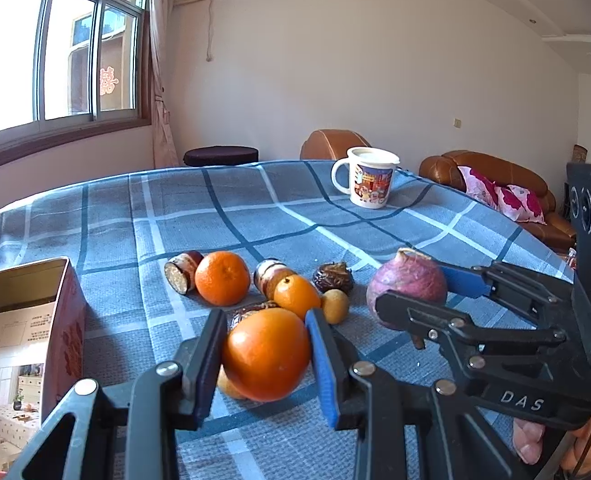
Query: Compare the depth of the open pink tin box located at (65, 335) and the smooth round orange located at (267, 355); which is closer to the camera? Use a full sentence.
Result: Of the open pink tin box located at (65, 335) and the smooth round orange located at (267, 355), the one in front from the camera's view is the smooth round orange.
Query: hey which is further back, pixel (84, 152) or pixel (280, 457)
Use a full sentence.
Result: Out of pixel (84, 152) and pixel (280, 457), the one further from the camera is pixel (84, 152).
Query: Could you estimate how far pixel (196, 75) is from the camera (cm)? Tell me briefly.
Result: The distance between the lens and pixel (196, 75) is 212 cm.
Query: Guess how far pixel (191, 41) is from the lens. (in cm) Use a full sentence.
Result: In this image, the depth of pixel (191, 41) is roughly 196 cm.
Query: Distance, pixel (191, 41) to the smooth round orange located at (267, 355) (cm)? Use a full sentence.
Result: The distance from pixel (191, 41) to the smooth round orange located at (267, 355) is 282 cm.
